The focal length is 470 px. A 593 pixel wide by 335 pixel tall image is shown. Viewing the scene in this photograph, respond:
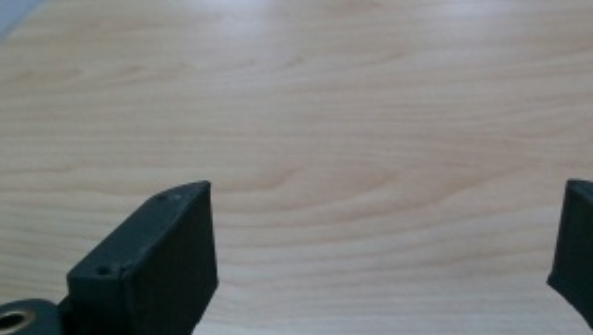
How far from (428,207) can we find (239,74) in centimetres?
16.1

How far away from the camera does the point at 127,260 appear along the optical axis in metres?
0.070

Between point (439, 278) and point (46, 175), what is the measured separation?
22.9 centimetres

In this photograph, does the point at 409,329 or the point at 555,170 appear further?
the point at 555,170

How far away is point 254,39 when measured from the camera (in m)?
0.335

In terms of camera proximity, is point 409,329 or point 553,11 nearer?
point 409,329

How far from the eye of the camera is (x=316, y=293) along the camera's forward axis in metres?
0.193

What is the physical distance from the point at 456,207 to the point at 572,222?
0.120 metres

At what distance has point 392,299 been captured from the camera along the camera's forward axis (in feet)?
0.599

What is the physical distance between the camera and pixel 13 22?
441mm

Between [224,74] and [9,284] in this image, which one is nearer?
[9,284]

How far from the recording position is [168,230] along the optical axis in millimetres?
79

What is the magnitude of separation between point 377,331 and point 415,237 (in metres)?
0.045

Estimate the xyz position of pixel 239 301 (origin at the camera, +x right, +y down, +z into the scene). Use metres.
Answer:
(-0.023, 0.057, 0.199)

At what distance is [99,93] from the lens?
331 mm

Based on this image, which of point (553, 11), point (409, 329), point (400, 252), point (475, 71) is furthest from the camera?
point (553, 11)

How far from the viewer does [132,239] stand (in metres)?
0.077

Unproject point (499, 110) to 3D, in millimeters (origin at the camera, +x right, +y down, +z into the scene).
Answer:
(107, -30, 237)

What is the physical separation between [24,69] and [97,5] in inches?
3.62

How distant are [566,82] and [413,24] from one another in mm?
108

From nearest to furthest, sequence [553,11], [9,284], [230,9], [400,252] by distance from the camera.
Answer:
[400,252], [9,284], [553,11], [230,9]

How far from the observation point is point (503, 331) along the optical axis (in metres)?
0.163

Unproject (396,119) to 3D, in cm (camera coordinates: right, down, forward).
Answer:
(5.5, -2.6, 25.0)
